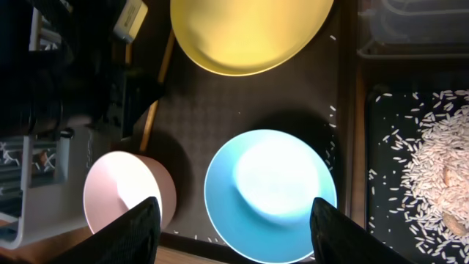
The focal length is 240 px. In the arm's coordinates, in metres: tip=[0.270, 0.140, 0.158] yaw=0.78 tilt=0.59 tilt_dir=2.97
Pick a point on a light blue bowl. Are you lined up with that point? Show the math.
Light blue bowl: at (264, 231)
Spot straight below the gripper: (289, 171)
Offset right in the image ≈ -0.025 m
Offset up in the image ≈ -0.062 m
Image right, in the arm's axes = (cos(yaw), sin(yaw)) = (cos(0.78), sin(0.78)) = (0.711, 0.703)
Image up, in the arm's axes = (-sin(yaw), cos(yaw)) = (-0.703, 0.711)
Move = offset right * image right + offset up * image up = -0.025 * (0.711, 0.703) + (-0.062) * (-0.703, 0.711) = (0.026, -0.062) m
Target = tip + move = (0.270, 0.140) + (0.026, -0.062) = (0.296, 0.078) m
Length of the move = sqrt(0.026^2 + (-0.062)^2) = 0.067 m
Lined up (within 0.02 m)? 0.067 >= 0.02, so no
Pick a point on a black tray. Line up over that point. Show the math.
Black tray: at (394, 105)
Spot straight below the gripper: (289, 171)
Offset right in the image ≈ 0.094 m
Offset up in the image ≈ 0.063 m
Image right, in the arm's axes = (cos(yaw), sin(yaw)) = (cos(0.78), sin(0.78)) = (0.711, 0.703)
Image up, in the arm's axes = (-sin(yaw), cos(yaw)) = (-0.703, 0.711)
Move = offset right * image right + offset up * image up = 0.094 * (0.711, 0.703) + 0.063 * (-0.703, 0.711) = (0.023, 0.111) m
Target = tip + move = (0.270, 0.140) + (0.023, 0.111) = (0.293, 0.251) m
Length of the move = sqrt(0.023^2 + 0.111^2) = 0.113 m
Lined up before moving (within 0.02 m)? 0.113 >= 0.02, so no
